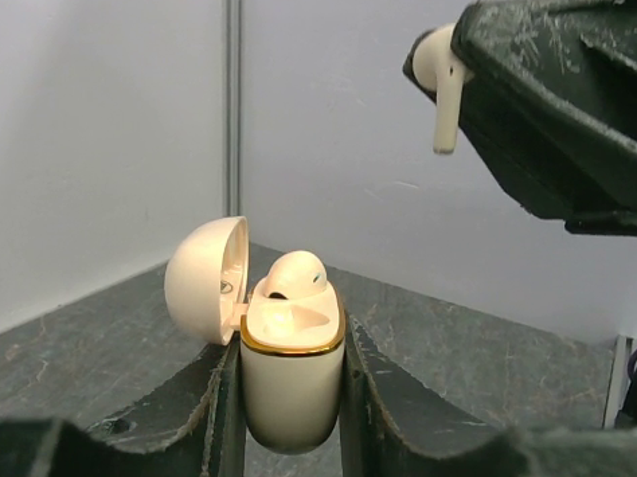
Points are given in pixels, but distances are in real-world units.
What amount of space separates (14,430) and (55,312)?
0.802m

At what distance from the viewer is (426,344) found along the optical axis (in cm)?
73.2

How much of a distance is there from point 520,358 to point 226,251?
2.240 feet

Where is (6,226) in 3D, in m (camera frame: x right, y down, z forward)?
(-0.423, -0.016, 0.696)

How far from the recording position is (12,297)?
2.378 ft

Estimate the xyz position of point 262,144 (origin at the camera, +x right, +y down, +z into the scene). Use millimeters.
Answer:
(-108, -180, 1021)

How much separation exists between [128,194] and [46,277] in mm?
188

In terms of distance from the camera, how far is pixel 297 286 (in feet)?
0.407

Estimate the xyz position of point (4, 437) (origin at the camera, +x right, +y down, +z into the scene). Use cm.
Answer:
(-2.0, 1.3, 3.2)

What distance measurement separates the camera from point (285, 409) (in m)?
0.105

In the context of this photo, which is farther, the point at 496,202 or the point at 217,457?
the point at 496,202

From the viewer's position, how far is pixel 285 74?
95.5 centimetres

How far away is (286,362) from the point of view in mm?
103

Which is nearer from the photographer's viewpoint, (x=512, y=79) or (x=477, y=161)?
(x=512, y=79)

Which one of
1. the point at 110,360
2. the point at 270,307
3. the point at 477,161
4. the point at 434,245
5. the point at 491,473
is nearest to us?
the point at 491,473

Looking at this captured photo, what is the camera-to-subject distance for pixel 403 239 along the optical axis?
911mm

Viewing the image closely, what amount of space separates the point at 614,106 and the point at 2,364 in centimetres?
69.4

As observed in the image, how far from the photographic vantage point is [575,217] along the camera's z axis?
0.177m

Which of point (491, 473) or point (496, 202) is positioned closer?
point (491, 473)

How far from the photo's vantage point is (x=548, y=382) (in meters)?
0.668

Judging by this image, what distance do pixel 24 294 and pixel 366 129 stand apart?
592 millimetres

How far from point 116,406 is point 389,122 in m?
0.593

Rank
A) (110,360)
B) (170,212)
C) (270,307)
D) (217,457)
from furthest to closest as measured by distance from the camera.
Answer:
(170,212), (110,360), (270,307), (217,457)
